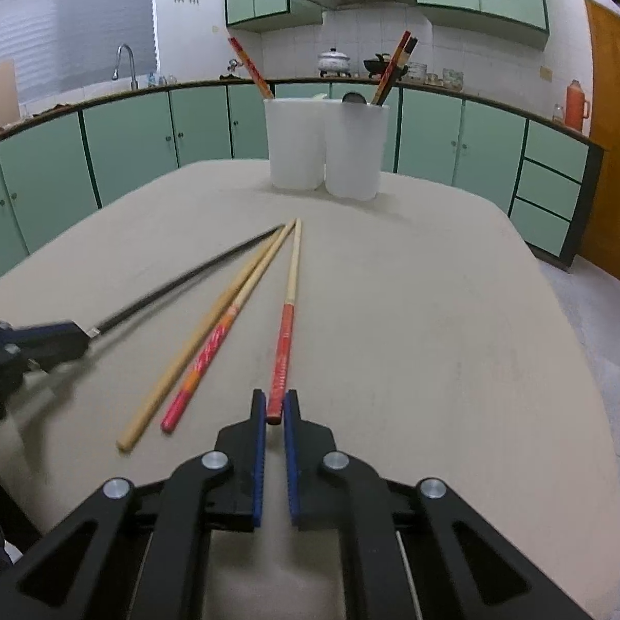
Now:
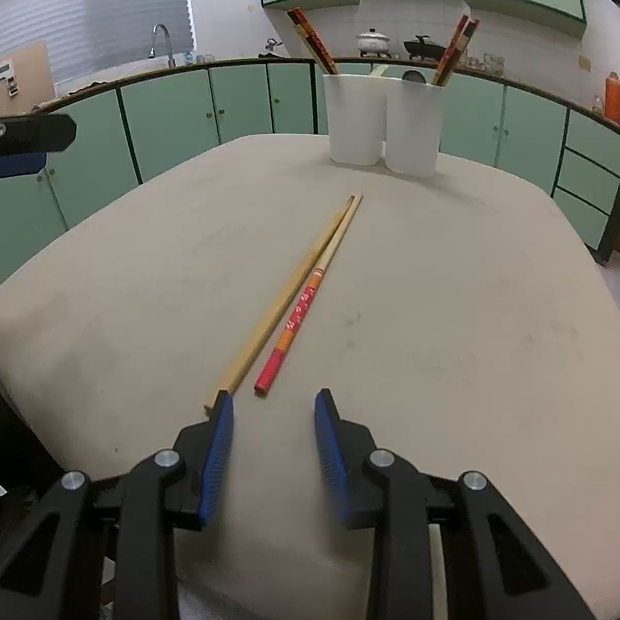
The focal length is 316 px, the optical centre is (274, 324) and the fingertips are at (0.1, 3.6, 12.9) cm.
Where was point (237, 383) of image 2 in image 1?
[146, 423]
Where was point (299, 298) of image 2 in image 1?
[210, 337]
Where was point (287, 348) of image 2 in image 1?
[194, 388]
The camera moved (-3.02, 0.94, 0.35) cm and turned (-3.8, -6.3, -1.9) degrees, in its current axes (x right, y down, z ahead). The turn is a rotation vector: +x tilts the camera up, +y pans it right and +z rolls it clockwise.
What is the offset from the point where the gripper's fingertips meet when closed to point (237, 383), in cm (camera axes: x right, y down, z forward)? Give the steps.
Match in image 1: (146, 423)
Lens distortion: too large to triangulate
Estimated depth: about 14.0 cm
Right of the camera = (x - centre x) * depth / focal length = (237 - 274) * 14.0 / 316 = -1.6 cm
Down from the camera = (y - centre y) * depth / focal length = (383 - 324) * 14.0 / 316 = 2.6 cm
Offset = (right, down, depth) - fingertips = (-1.6, 2.6, 14.0) - (0.1, 3.6, 12.9) = (-1.7, -1.0, 1.1) cm
Between the fingers? maybe
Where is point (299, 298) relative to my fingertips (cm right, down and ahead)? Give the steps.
Match in image 1: (210, 337)
Lens distortion: small
With the camera's turn undone = (210, 337) rotated by (3.8, 6.3, 1.9) degrees = (246, 314)
Disparity in x = 246 - 299 = -53 px
Pixels from centre = 246 - 274 = -28 px
Depth = (focal length * move right - pixels from centre * move ahead) / disparity = (316 * (-3.02) - (-28) * 0.35) / (-53) = (-954.32 - (-9.8)) / (-53) = -944.52 / (-53) = 17.8 cm
Right of the camera = (x - centre x) * depth / focal length = (299 - 274) * 17.8 / 316 = 1.4 cm
Down from the camera = (y - centre y) * depth / focal length = (298 - 324) * 17.8 / 316 = -1.5 cm
Offset = (right, down, depth) - fingertips = (1.4, -1.5, 17.8) - (0.1, 3.6, 12.9) = (1.3, -5.1, 4.9) cm
Between the fingers? no
